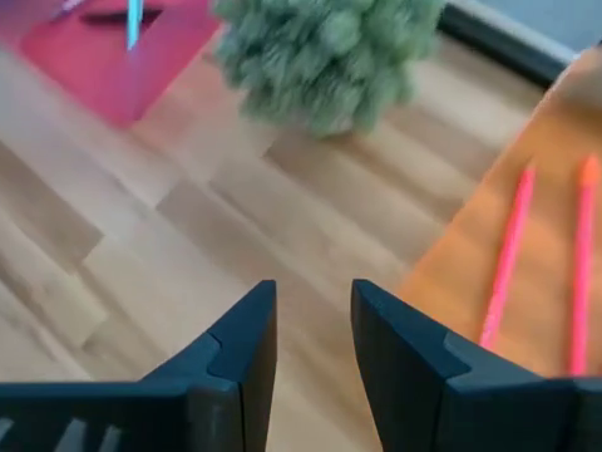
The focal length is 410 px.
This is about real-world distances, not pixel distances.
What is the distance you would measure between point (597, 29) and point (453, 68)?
4.80 inches

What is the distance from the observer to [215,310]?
1.042ft

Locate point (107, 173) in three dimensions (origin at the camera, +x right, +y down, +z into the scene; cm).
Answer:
(-17.3, -4.7, 35.4)

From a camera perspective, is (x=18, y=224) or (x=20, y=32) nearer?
(x=18, y=224)

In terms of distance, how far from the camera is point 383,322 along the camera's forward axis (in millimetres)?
81

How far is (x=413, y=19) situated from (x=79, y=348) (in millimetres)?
336

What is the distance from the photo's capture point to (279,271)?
322mm

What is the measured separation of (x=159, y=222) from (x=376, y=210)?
0.593 feet

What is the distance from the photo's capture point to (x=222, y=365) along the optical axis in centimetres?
6.1

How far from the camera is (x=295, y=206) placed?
335 millimetres

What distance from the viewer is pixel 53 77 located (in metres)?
0.38

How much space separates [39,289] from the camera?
33.0 centimetres

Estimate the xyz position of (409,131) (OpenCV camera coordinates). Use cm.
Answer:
(9.0, -7.9, 34.5)

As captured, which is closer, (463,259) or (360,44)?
(360,44)

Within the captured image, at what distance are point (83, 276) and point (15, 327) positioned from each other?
0.07 metres

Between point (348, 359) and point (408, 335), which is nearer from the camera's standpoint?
point (408, 335)

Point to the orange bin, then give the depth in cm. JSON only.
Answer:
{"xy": [551, 251], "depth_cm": 31.2}

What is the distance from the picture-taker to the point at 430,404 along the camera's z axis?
64 millimetres
